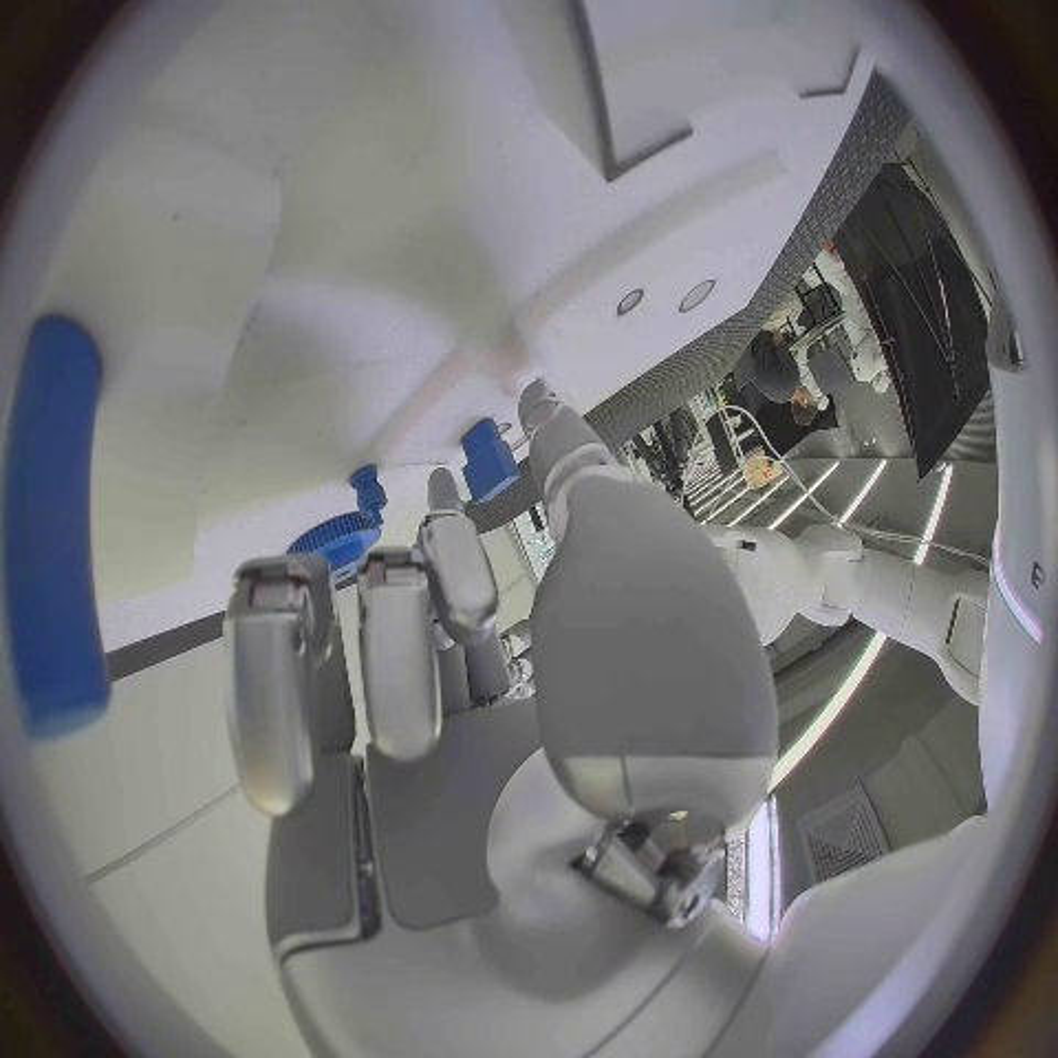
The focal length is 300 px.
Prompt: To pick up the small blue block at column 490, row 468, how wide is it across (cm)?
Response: around 2.3cm

